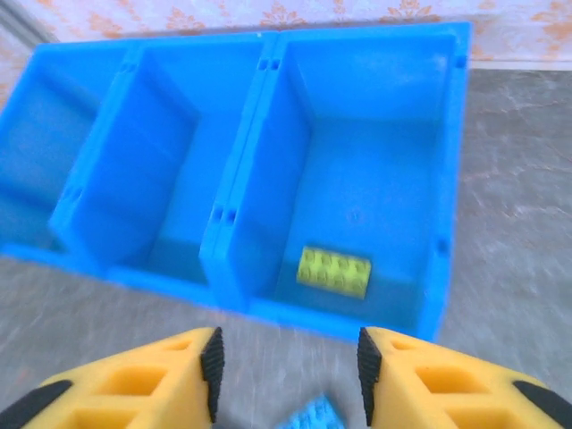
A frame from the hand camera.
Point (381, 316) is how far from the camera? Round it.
Approximately 30 centimeters.
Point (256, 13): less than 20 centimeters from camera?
No.
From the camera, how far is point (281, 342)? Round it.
Somewhere near 32 centimeters.
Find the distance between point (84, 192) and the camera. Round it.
30 centimeters, roughly.
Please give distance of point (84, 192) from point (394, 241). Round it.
I get 28 centimeters.
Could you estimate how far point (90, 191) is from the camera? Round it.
31 centimeters or so.
